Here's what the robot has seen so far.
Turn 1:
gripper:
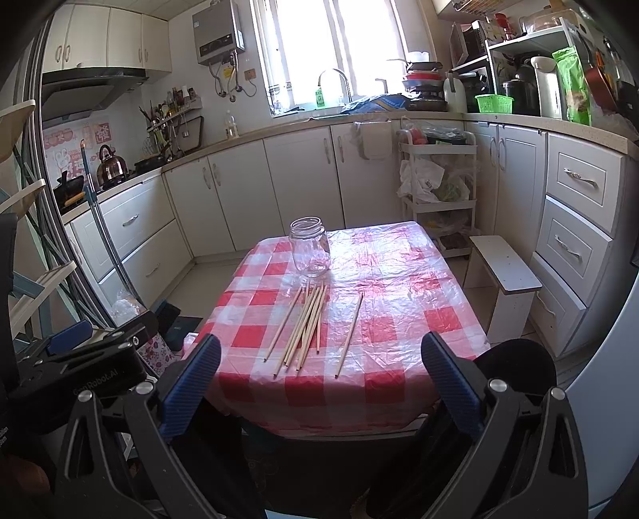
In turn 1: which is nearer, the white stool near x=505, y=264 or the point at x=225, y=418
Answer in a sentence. It's the point at x=225, y=418.
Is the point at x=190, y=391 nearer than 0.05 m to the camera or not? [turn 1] No.
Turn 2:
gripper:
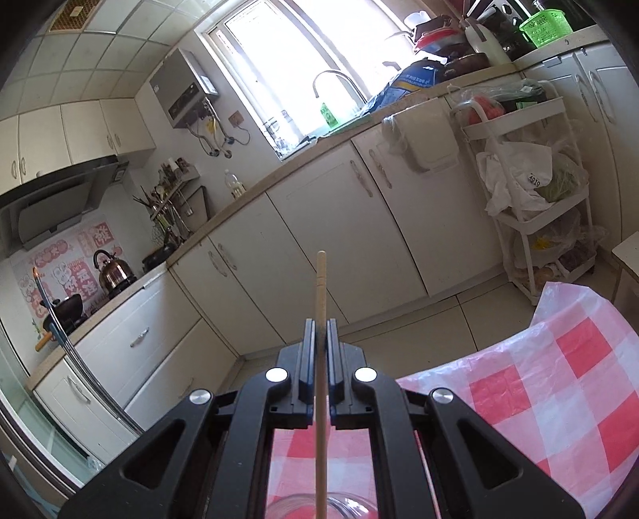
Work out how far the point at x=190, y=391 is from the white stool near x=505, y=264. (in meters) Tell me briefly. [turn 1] Just about 0.950 m.
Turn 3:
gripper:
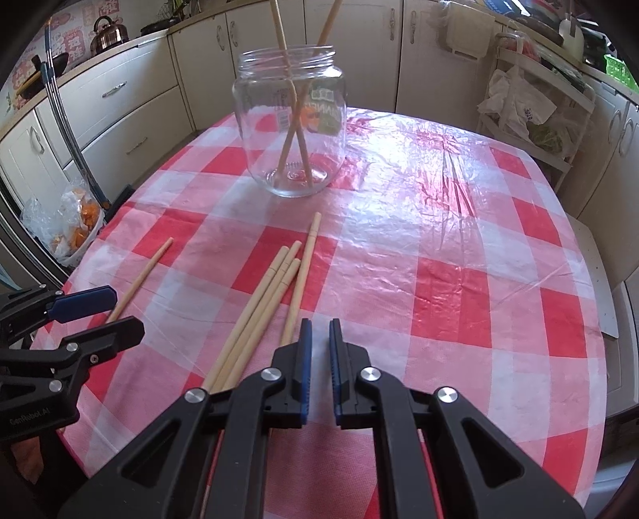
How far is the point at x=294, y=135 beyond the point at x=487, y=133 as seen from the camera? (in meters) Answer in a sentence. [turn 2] The gap is 0.898 m.
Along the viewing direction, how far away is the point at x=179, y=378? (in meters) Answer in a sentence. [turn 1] I'd say 0.077 m.
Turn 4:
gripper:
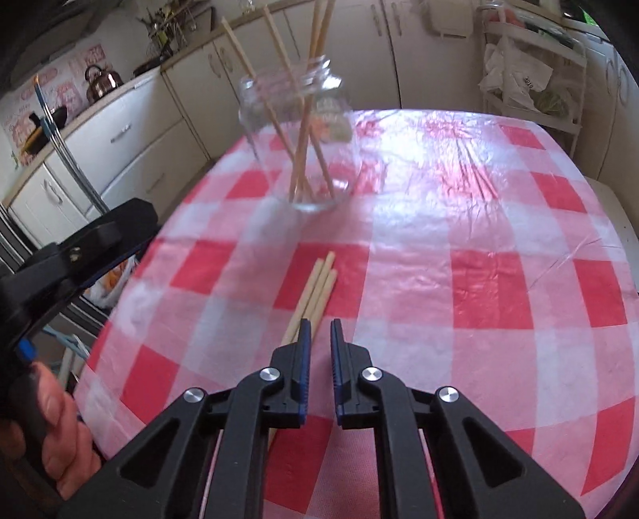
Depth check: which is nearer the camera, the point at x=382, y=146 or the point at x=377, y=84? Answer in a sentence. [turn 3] The point at x=382, y=146 is closer to the camera.
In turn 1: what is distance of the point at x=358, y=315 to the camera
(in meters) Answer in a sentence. It's roughly 0.419 m from the lens.
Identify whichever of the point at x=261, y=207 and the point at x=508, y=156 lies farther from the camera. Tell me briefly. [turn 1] The point at x=261, y=207, I'd say.
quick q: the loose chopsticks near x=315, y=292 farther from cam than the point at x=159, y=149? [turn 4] No.
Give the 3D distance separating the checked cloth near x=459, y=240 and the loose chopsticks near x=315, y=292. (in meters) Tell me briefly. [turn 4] Estimated: 0.104 m.
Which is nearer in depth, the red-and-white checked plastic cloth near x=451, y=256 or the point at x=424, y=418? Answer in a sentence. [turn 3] The point at x=424, y=418 is nearer the lens.
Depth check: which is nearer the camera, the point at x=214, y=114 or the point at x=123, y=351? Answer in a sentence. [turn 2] The point at x=123, y=351 is nearer.
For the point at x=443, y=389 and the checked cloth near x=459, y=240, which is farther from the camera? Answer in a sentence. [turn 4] The more distant is the checked cloth near x=459, y=240.
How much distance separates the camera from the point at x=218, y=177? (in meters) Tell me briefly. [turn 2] Estimated at 1.439 m.
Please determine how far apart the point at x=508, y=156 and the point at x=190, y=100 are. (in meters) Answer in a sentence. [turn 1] The distance is about 2.096 m.
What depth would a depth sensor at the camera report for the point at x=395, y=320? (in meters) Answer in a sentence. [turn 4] Its depth is about 0.131 m.
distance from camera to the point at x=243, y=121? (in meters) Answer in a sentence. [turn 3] It's 0.144 m away.
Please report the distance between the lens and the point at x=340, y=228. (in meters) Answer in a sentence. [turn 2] It's roughly 0.888 m from the lens.
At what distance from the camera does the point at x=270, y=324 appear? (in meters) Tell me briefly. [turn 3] Roughly 0.133 m.
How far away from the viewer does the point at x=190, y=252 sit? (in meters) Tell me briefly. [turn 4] Estimated at 0.212 m.
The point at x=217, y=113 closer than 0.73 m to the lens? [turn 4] No.
